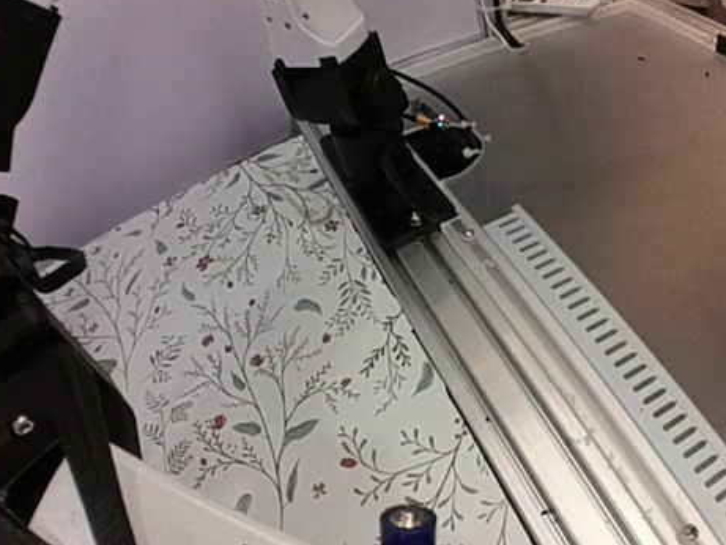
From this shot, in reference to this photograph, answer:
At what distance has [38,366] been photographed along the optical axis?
137 mm

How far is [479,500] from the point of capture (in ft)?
0.943

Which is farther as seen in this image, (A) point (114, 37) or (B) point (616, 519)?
(A) point (114, 37)

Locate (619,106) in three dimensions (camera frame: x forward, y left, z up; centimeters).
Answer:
(49.6, -26.3, 17.6)

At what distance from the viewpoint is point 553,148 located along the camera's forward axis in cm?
47.6

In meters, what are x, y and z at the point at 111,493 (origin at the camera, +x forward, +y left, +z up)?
(0.130, 0.071, -0.060)

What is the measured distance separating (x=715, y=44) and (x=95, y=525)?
761 millimetres

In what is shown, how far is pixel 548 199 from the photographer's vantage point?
43.3 cm

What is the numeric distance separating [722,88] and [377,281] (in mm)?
440

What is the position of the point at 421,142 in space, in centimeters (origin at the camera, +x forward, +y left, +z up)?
(51.5, -5.6, 12.8)

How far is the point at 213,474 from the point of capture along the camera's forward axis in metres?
0.347

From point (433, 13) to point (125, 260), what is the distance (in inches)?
18.80

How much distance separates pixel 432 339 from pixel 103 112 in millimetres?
469

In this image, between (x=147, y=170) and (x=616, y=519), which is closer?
(x=616, y=519)

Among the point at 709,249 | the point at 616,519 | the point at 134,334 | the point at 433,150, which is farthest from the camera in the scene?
the point at 433,150

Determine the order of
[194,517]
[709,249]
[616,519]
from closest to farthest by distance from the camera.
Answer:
1. [194,517]
2. [616,519]
3. [709,249]

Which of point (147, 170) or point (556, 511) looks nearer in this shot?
point (556, 511)

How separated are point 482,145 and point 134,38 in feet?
1.308

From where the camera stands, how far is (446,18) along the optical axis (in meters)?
0.644

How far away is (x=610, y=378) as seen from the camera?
31.2 cm

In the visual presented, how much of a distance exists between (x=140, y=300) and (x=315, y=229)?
0.185 meters

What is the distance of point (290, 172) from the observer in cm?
56.4

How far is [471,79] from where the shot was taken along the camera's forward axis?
598mm
